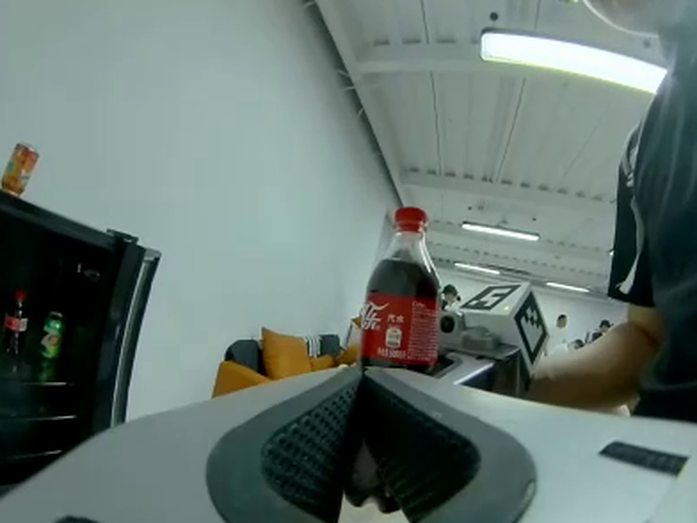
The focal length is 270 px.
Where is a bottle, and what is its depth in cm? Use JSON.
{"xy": [399, 312], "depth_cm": 18.5}
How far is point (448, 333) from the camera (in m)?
0.249
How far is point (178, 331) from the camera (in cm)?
106.1
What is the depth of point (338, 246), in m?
2.493
